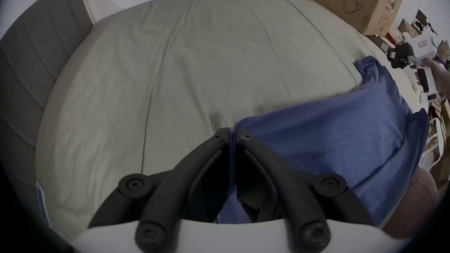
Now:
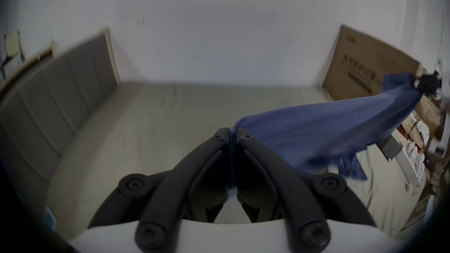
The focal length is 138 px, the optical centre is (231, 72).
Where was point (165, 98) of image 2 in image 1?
[142, 8]
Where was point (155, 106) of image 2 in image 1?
[131, 15]
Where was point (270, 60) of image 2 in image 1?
out of view
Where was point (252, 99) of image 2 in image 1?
out of view
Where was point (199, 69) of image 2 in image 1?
out of view
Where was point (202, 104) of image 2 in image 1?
[180, 1]
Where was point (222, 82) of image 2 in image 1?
out of view
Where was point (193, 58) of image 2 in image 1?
out of view
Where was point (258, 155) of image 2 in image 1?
on the gripper
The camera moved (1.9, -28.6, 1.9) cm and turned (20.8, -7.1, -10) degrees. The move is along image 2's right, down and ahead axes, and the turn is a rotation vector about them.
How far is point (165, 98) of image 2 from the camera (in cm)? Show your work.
In image 1: (142, 8)
Lens distortion: too large to triangulate
Depth by eye ≈ 63.8 cm
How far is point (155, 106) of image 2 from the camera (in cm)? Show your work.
In image 1: (131, 15)
Lens distortion: too large to triangulate
Depth by eye ≈ 57.9 cm
